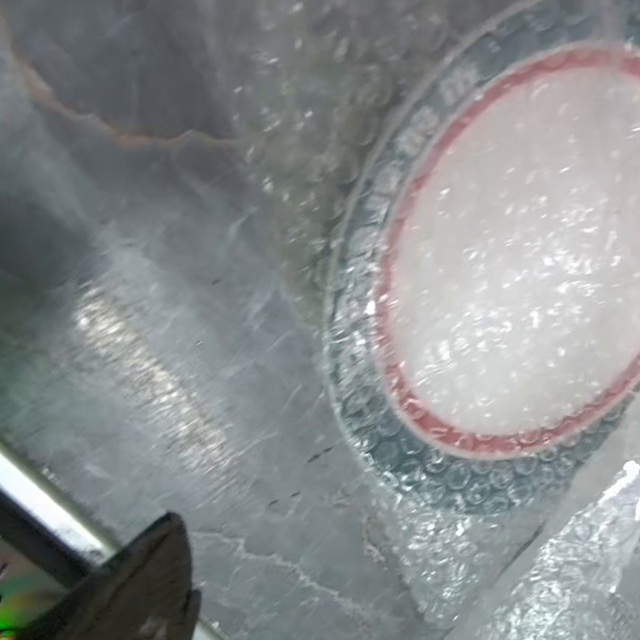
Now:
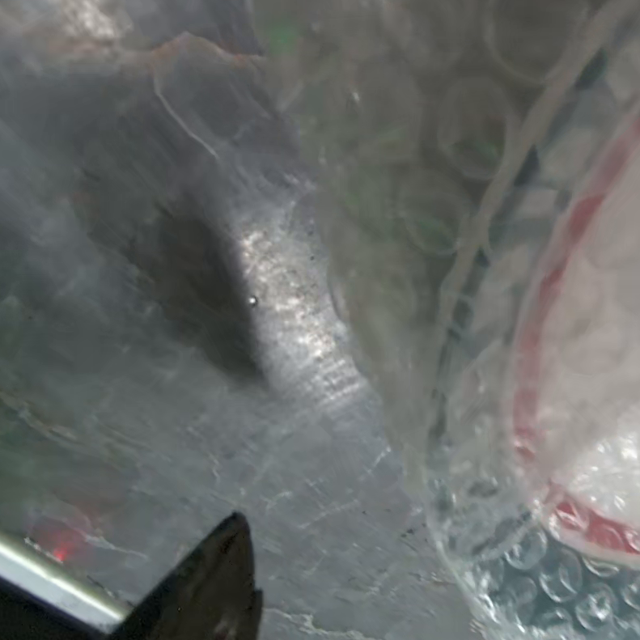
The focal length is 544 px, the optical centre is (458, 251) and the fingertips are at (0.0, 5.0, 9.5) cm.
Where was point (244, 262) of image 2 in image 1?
[213, 255]
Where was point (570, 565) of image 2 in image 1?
[424, 455]
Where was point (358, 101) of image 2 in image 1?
[282, 157]
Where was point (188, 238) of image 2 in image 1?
[181, 241]
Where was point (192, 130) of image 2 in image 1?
[190, 179]
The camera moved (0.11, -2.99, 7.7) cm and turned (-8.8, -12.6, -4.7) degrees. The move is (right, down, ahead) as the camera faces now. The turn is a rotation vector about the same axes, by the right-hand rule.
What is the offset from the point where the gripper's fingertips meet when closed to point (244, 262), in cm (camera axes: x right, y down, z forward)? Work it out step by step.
In image 1: (213, 255)
Lens distortion: small
With the camera's turn undone = (213, 255) rotated by (8.8, 12.6, 4.7) degrees = (348, 159)
Parallax in x = 348 - 244 = 104 px
Pixels from centre = 348 - 458 = -110 px
Depth = (focal length * move right - pixels from centre * move ahead) / parallax = (544 * 0.11 - (-110) * 7.7) / 104 = (59.84 - (-847)) / 104 = 906.84 / 104 = 8.7 cm
Right of the camera = (x - centre x) * depth / focal length = (244 - 458) * 8.7 / 544 = -3.4 cm
Down from the camera = (y - centre y) * depth / focal length = (262 - 251) * 8.7 / 544 = 0.2 cm
From the fingertips = (right, down, depth) - fingertips = (-3.4, 0.2, 8.7) - (0.0, 5.0, 9.5) = (-3.4, -4.8, -0.8) cm
Between the fingers? no
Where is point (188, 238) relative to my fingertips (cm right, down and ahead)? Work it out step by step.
In image 1: (181, 241)
Lens distortion: small
With the camera's turn undone = (181, 241) rotated by (8.8, 12.6, 4.7) degrees = (320, 144)
Parallax in x = 320 - 188 = 132 px
Pixels from centre = 320 - 458 = -138 px
Depth = (focal length * move right - pixels from centre * move ahead) / parallax = (544 * 0.11 - (-138) * 7.7) / 132 = (59.84 - (-1062.6)) / 132 = 1122.44 / 132 = 8.5 cm
Right of the camera = (x - centre x) * depth / focal length = (188 - 458) * 8.5 / 544 = -4.2 cm
Down from the camera = (y - centre y) * depth / focal length = (238 - 251) * 8.5 / 544 = -0.2 cm
From the fingertips = (right, down, depth) - fingertips = (-4.2, -0.2, 8.5) - (0.0, 5.0, 9.5) = (-4.2, -5.2, -1.0) cm
Between the fingers? no
